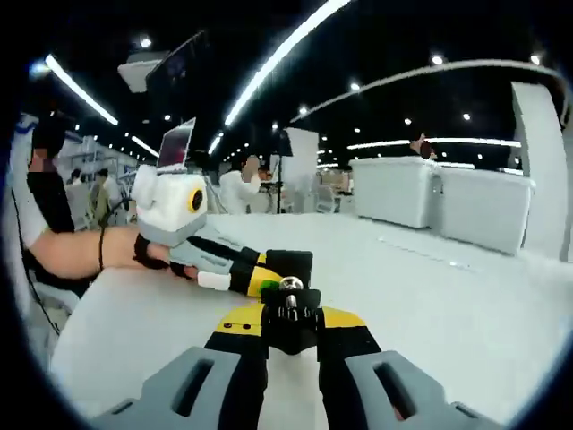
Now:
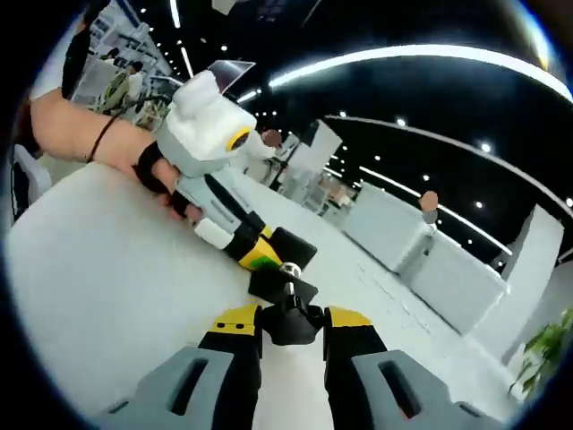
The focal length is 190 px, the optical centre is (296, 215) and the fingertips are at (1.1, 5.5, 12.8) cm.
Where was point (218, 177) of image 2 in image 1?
[202, 234]
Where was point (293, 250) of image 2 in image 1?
[289, 264]
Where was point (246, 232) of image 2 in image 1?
[241, 267]
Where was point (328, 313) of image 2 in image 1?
[322, 315]
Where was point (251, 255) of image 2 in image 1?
[253, 285]
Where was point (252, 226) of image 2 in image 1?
[246, 260]
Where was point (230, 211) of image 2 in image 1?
[221, 257]
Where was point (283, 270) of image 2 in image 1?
[283, 286]
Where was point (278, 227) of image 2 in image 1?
[268, 251]
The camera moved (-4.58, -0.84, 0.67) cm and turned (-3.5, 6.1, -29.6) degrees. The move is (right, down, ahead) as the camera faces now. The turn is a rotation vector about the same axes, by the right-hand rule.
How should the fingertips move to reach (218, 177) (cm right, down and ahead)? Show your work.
Same point in image 1: (202, 234)
Lens distortion: too large to triangulate
Estimated depth: about 17.5 cm
Right of the camera: about -7.7 cm
Down from the camera: about -3.8 cm
From the fingertips = (right, down, depth) - fingertips = (-7.7, -3.8, 17.5) - (1.1, 5.5, 12.8) = (-8.8, -9.3, 4.7) cm
If I closed now, would that point be between the fingertips? no
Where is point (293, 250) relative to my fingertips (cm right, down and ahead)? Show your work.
Same point in image 1: (289, 264)
Lens distortion: small
Without the rotation = (289, 264) rotated by (3.5, -6.1, 29.6) degrees = (249, 238)
Parallax in x = 249 - 293 = -44 px
Pixels from centre = 249 - 296 = -47 px
Depth = (focal length * move right - pixels from centre * move ahead) / parallax = (190 * (-4.58) - (-47) * 0.67) / (-44) = (-870.2 - (-31.49)) / (-44) = -838.71 / (-44) = 19.1 cm
Right of the camera = (x - centre x) * depth / focal length = (293 - 296) * 19.1 / 190 = -0.3 cm
Down from the camera = (y - centre y) * depth / focal length = (250 - 215) * 19.1 / 190 = 3.5 cm
From the fingertips = (right, down, depth) - fingertips = (-0.3, 3.5, 19.1) - (1.1, 5.5, 12.8) = (-1.4, -2.0, 6.3) cm
If I closed now, would that point be between the fingertips? no
